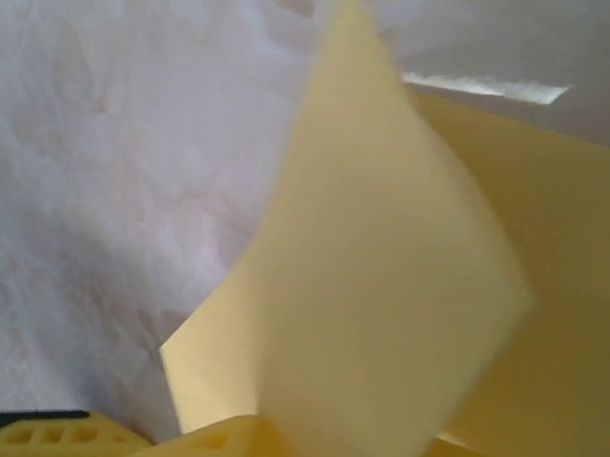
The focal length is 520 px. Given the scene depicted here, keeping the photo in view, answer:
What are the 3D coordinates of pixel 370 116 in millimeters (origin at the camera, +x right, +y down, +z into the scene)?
(11, -18, 86)

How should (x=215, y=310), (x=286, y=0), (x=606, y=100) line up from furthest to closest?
(x=215, y=310) > (x=286, y=0) > (x=606, y=100)

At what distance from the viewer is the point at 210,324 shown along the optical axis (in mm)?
132

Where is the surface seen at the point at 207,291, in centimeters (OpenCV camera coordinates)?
(-2.6, 1.7, 14.1)

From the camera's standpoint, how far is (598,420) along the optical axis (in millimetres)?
77

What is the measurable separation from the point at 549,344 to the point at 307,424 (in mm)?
40

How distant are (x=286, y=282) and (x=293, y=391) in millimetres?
20

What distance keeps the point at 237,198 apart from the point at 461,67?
61 millimetres

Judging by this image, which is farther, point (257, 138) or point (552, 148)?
point (257, 138)

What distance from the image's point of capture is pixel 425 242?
2.86 inches

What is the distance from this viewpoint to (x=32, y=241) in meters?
0.228

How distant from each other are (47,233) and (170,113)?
4.41 inches

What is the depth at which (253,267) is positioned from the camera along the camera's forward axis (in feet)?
0.378

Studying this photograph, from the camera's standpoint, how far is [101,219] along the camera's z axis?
175 mm

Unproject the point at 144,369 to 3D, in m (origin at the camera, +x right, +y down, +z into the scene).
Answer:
(-0.056, 0.049, 0.181)

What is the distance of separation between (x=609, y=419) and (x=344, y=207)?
5.1 centimetres

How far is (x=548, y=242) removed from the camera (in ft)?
0.246

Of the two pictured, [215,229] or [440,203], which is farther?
[215,229]

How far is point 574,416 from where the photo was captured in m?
0.079

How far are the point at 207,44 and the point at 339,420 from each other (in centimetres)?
8.4

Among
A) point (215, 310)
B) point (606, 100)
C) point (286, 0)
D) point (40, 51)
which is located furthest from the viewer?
point (40, 51)

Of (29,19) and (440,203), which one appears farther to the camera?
(29,19)

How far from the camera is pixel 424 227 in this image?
0.073 metres
